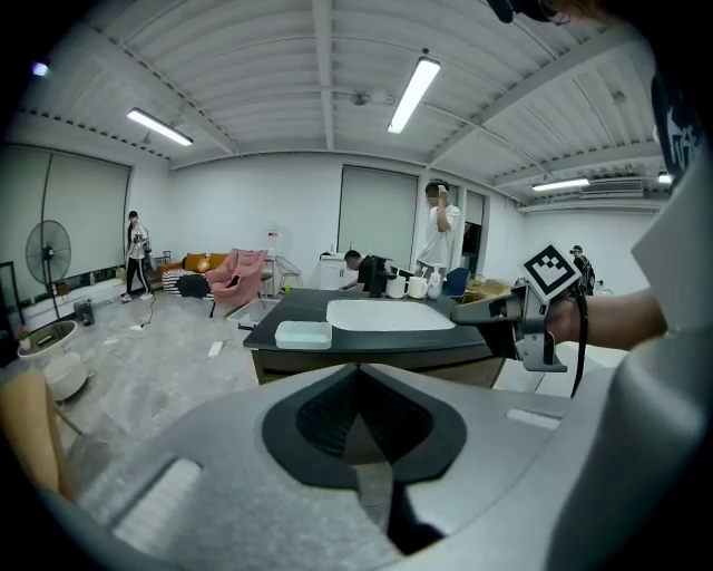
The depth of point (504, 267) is 136.4 inches.
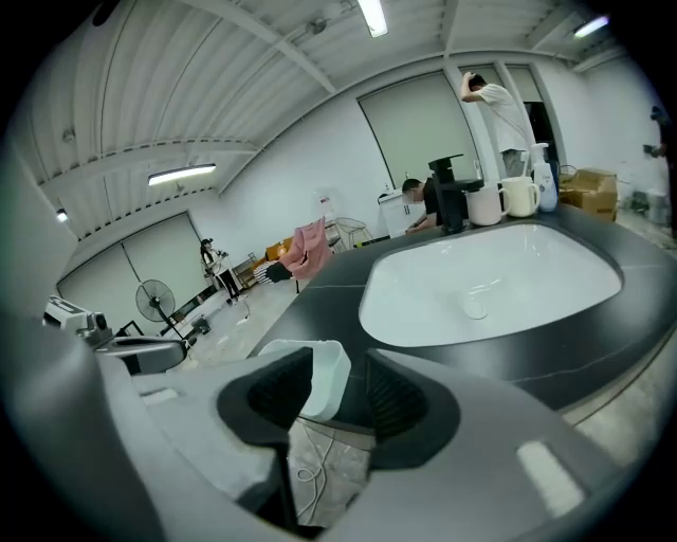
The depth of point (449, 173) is 11.8 inches.
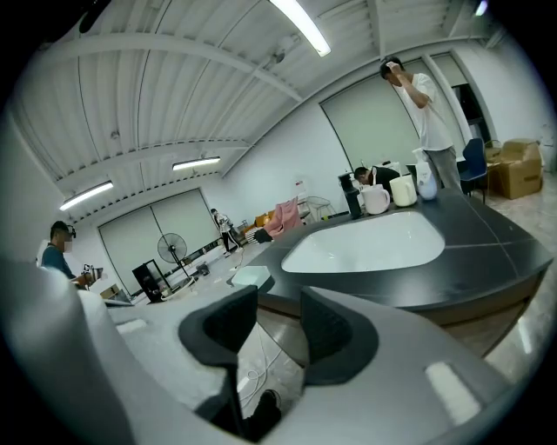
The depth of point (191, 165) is 95.8 inches.
